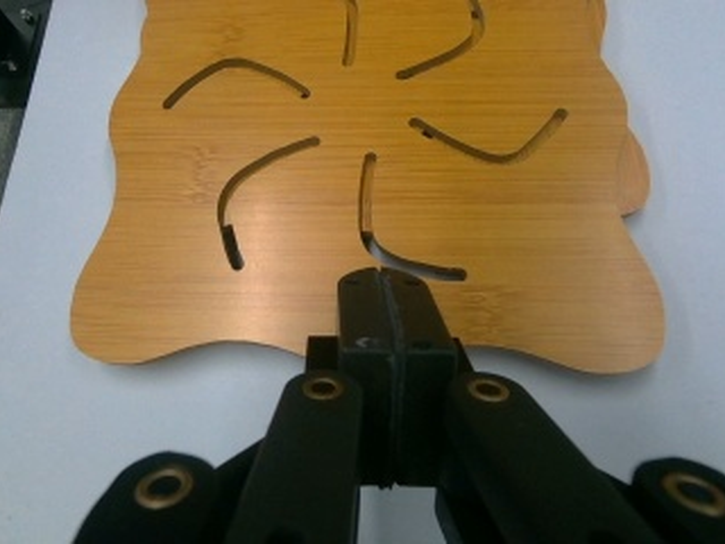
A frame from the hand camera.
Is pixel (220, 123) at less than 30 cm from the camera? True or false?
True
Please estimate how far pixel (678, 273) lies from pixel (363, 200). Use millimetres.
In the real scene, pixel (678, 273) and pixel (363, 200) are separated by 82 mm, point to point.
